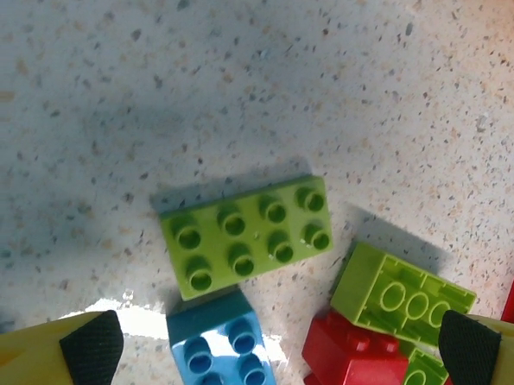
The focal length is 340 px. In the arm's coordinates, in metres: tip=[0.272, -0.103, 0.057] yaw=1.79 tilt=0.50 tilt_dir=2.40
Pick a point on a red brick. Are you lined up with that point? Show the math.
Red brick: at (358, 363)
Where the gripper would land: (244, 284)
Offset right in the image ≈ 0.040 m
Offset up in the image ≈ -0.033 m
Image right, in the arm's axes = (cos(yaw), sin(yaw)) = (cos(1.79), sin(1.79)) = (-0.217, 0.976)
Image up, in the arm's axes = (-sin(yaw), cos(yaw)) = (-0.976, -0.217)
Move = offset right × image right + offset up × image up = 0.040 × (-0.217, 0.976) + (-0.033) × (-0.976, -0.217) = (0.024, 0.046) m
New position = tip + move = (0.272, -0.103) + (0.024, 0.046) = (0.296, -0.057) m
Length of the move = √(0.024² + 0.046²) = 0.052 m
Lined up (within 0.02 m)? 0.052 ≥ 0.02, so no
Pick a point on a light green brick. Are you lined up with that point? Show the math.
Light green brick: at (246, 237)
Where the gripper would land: (244, 284)
Offset right in the image ≈ 0.003 m
Offset up in the image ≈ 0.017 m
Image right, in the arm's axes = (cos(yaw), sin(yaw)) = (cos(1.79), sin(1.79)) = (-0.217, 0.976)
Image up, in the arm's axes = (-sin(yaw), cos(yaw)) = (-0.976, -0.217)
Move = offset right × image right + offset up × image up = 0.003 × (-0.217, 0.976) + 0.017 × (-0.976, -0.217) = (-0.017, -0.001) m
New position = tip + move = (0.272, -0.103) + (-0.017, -0.001) = (0.255, -0.104) m
Length of the move = √((-0.017)² + (-0.001)²) = 0.017 m
Lined up (within 0.02 m)? 0.017 < 0.02, so yes
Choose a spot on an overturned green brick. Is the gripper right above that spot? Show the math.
Overturned green brick: at (402, 298)
Where the gripper would land: (244, 284)
Offset right in the image ≈ 0.067 m
Offset up in the image ≈ -0.015 m
Image right, in the arm's axes = (cos(yaw), sin(yaw)) = (cos(1.79), sin(1.79)) = (-0.217, 0.976)
Image up, in the arm's axes = (-sin(yaw), cos(yaw)) = (-0.976, -0.217)
Move = offset right × image right + offset up × image up = 0.067 × (-0.217, 0.976) + (-0.015) × (-0.976, -0.217) = (0.000, 0.069) m
New position = tip + move = (0.272, -0.103) + (0.000, 0.069) = (0.272, -0.034) m
Length of the move = √(0.000² + 0.069²) = 0.069 m
Lined up (within 0.02 m)? 0.069 ≥ 0.02, so no
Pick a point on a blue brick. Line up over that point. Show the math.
Blue brick: at (229, 357)
Where the gripper would land: (244, 284)
Offset right in the image ≈ -0.008 m
Offset up in the image ≈ -0.026 m
Image right, in the arm's axes = (cos(yaw), sin(yaw)) = (cos(1.79), sin(1.79)) = (-0.217, 0.976)
Image up, in the arm's axes = (-sin(yaw), cos(yaw)) = (-0.976, -0.217)
Move = offset right × image right + offset up × image up = -0.008 × (-0.217, 0.976) + (-0.026) × (-0.976, -0.217) = (0.027, -0.002) m
New position = tip + move = (0.272, -0.103) + (0.027, -0.002) = (0.299, -0.105) m
Length of the move = √(0.027² + (-0.002)²) = 0.027 m
Lined up before moving (within 0.02 m)? 0.027 ≥ 0.02, so no
